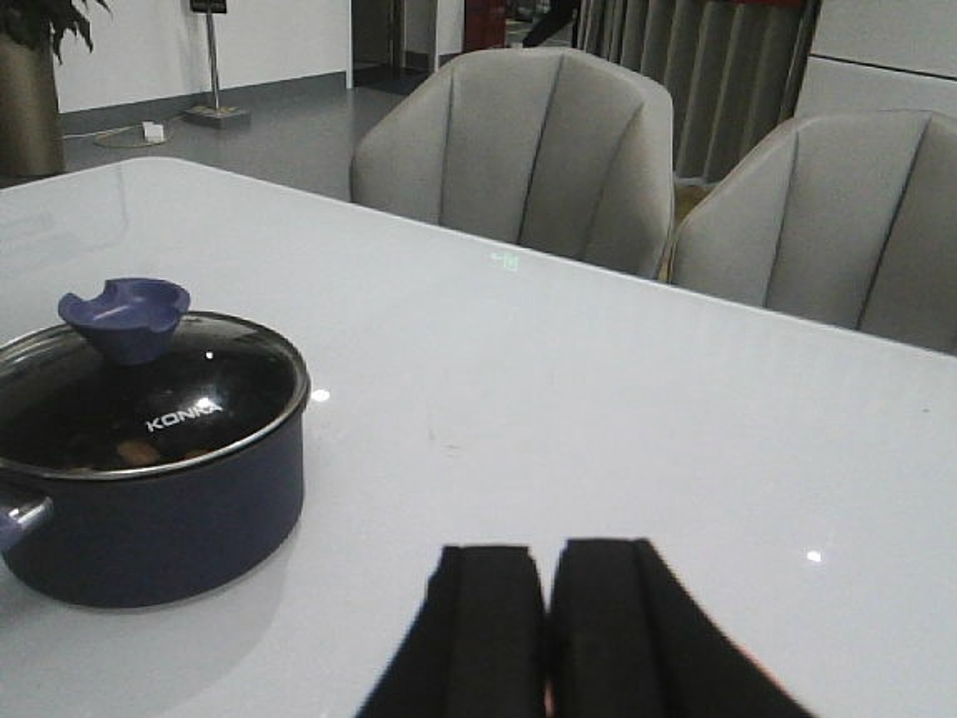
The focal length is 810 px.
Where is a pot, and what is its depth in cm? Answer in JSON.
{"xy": [153, 432], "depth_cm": 38.8}
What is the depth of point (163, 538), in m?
0.385
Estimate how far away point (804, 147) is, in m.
1.027
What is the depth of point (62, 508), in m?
0.364
